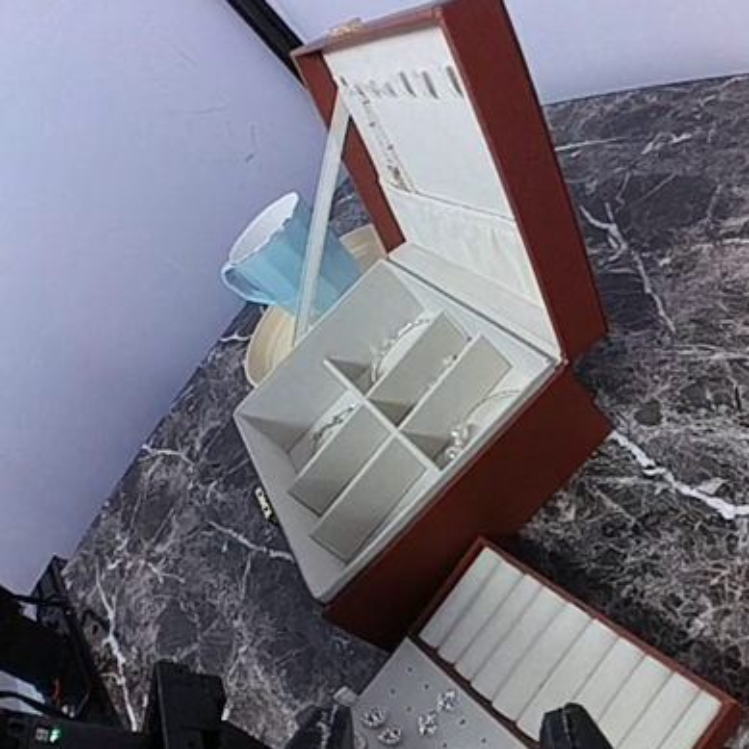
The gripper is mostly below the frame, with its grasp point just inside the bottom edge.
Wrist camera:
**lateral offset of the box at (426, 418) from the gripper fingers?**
left 1.2 cm

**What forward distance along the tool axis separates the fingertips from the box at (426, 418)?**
29.1 cm

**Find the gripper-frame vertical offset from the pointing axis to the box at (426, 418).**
down 9.4 cm

